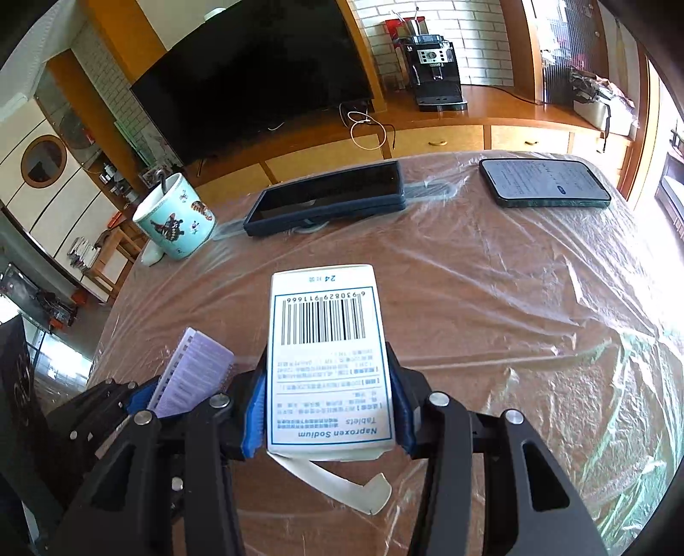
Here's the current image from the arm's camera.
The distance between the lens and the surface at [277, 243] is 239 millimetres.
The range from the camera to the surface at [372, 354] is 90 millimetres.
The 3D distance between the surface at [290, 151] and the surface at [483, 386] comes to 1195 millimetres.
Of the surface at [325, 455] and the surface at [290, 151], the one nearer the lens is the surface at [325, 455].
